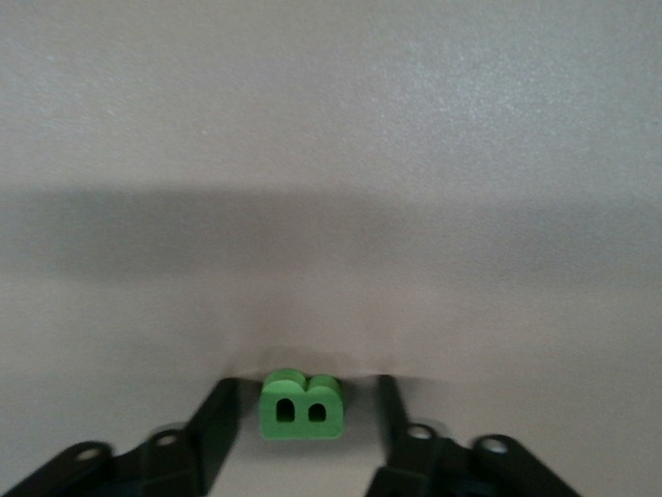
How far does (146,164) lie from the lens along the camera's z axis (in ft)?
0.444

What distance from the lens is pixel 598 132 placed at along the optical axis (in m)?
0.136

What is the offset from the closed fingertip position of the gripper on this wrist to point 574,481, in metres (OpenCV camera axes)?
(0.111, 0.037, 0.001)

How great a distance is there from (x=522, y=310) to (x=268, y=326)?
95mm

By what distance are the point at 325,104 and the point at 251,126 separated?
26mm

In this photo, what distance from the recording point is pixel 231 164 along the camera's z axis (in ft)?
0.446

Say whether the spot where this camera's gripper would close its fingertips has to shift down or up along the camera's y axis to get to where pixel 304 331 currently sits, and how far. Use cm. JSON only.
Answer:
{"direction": "up", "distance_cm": 2.9}

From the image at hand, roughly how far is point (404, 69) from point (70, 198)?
0.122 m

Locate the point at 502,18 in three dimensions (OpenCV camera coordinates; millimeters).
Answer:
(55, -75, 128)

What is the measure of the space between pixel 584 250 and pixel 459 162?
57 millimetres

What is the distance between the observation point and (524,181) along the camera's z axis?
13.9cm

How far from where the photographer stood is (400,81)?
0.132 meters

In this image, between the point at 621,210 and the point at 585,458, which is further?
the point at 585,458

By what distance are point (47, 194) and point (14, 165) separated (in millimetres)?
14

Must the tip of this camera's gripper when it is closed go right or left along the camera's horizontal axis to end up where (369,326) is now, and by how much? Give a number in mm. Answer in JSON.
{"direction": "right", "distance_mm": 24}

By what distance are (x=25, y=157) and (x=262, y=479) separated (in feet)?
0.486

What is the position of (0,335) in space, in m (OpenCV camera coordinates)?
(-0.123, 0.032, 0.147)

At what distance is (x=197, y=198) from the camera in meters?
0.138

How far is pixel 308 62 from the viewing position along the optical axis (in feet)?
0.426

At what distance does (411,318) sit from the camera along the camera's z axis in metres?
0.148

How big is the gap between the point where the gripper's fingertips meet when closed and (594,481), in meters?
0.125

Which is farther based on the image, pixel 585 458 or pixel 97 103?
pixel 585 458

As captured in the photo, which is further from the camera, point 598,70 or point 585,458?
point 585,458

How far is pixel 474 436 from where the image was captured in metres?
0.159

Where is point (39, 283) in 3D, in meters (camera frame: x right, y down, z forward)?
(-0.106, 0.012, 0.143)
